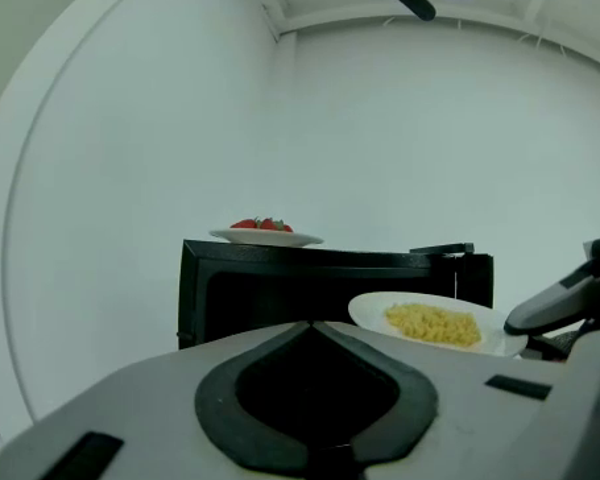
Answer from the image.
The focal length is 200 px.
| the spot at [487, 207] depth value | 72.5 centimeters |
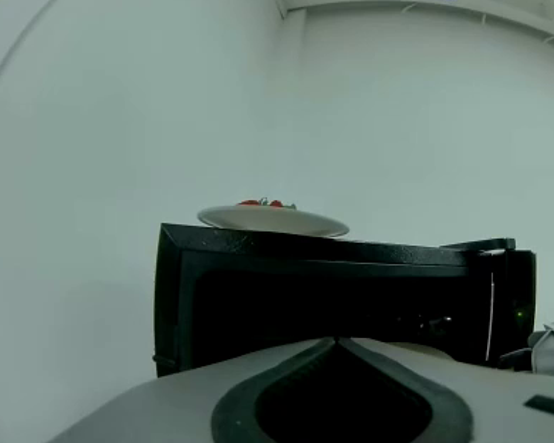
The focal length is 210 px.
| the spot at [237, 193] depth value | 93.5 centimeters |
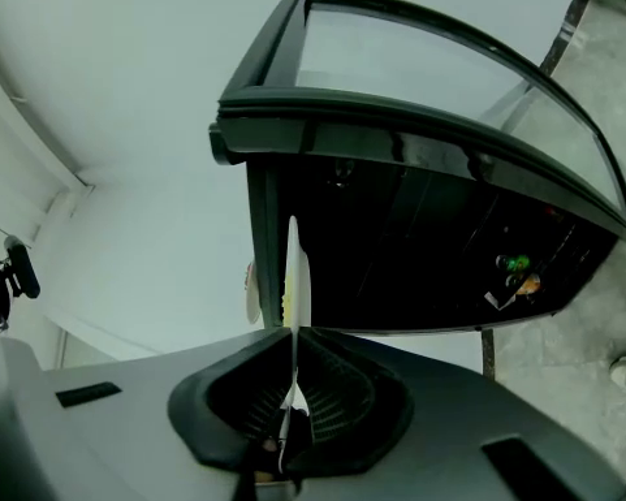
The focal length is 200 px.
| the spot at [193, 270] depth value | 81.0 centimeters |
